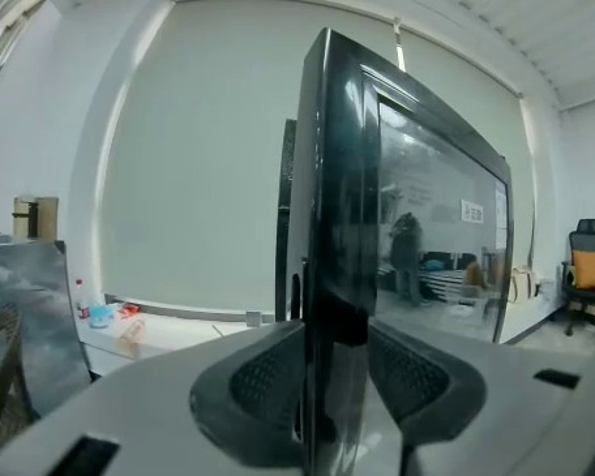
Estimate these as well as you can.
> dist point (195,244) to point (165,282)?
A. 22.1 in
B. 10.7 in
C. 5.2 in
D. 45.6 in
B
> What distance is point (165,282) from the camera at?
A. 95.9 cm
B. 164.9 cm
A
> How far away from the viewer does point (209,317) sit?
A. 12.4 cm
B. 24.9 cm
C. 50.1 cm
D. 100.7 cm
D
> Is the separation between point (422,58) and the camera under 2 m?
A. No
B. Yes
B
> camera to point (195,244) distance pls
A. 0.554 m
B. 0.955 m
B
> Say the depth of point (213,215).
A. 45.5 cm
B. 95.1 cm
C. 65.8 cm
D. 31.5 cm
B
